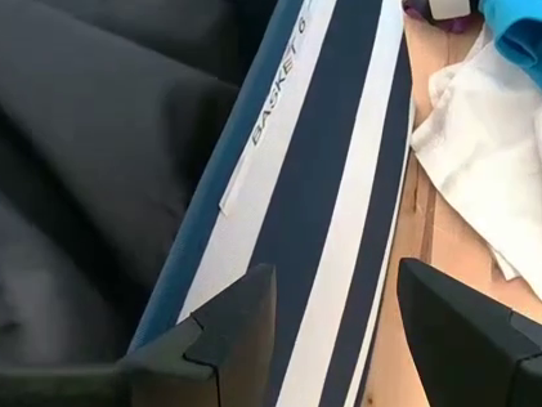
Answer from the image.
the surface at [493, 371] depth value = 6 centimeters
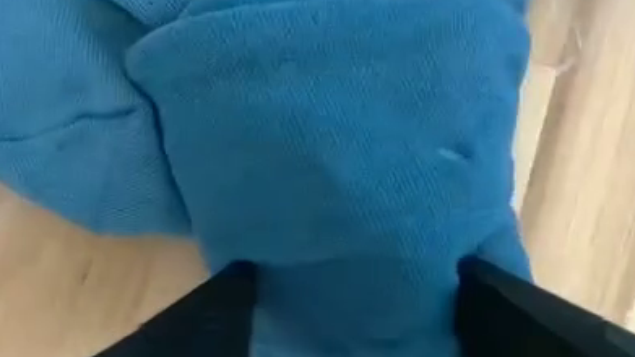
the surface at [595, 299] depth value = 14 centimeters
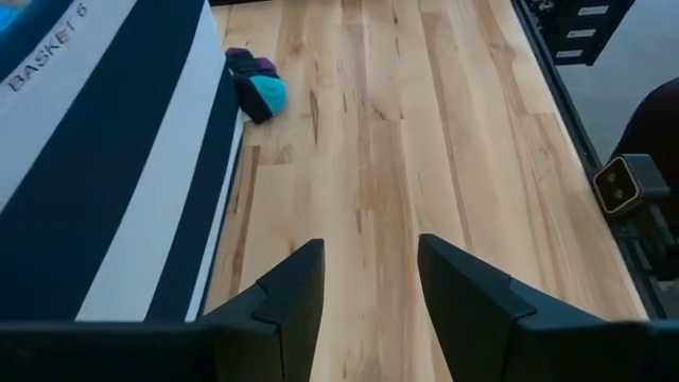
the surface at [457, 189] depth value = 37 centimeters
